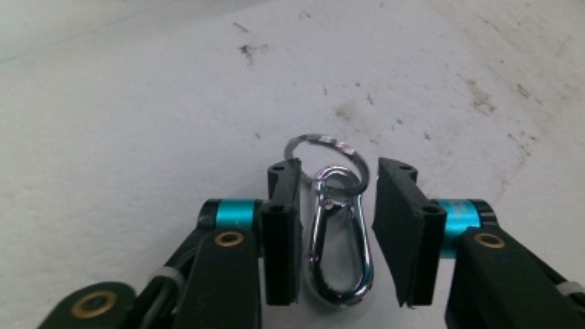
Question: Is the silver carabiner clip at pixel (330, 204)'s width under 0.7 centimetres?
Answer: No.

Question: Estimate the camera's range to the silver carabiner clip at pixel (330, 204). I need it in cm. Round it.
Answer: 11 centimetres.

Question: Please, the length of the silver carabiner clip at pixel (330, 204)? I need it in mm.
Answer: 48 millimetres.

